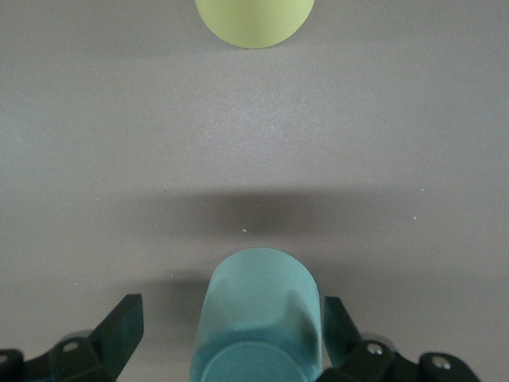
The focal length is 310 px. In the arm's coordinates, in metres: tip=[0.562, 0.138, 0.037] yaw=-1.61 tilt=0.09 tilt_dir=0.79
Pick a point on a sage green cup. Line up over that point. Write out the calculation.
Sage green cup: at (258, 319)
Where the gripper would land: (236, 304)
Gap right in the picture: about 0.014 m
Gap up in the picture: about 0.010 m, after correcting for the viewing angle (in raw pixels, the point is below the landing spot)
Picture right, in the arm's axes = (cos(yaw), sin(yaw)) = (cos(-1.61), sin(-1.61)) = (-0.039, -0.999)
Picture up, in the arm's axes = (-sin(yaw), cos(yaw)) = (0.999, -0.039)
Move = gap right * picture right + gap up * picture up = 0.014 * (-0.039, -0.999) + 0.010 * (0.999, -0.039) = (0.009, -0.014) m
Goal = tip + move = (0.562, 0.138) + (0.009, -0.014) = (0.571, 0.124) m
Distance to move = sqrt(0.009^2 + (-0.014)^2) = 0.017 m
Lined up already (within 0.02 m)? 0.017 < 0.02, so yes
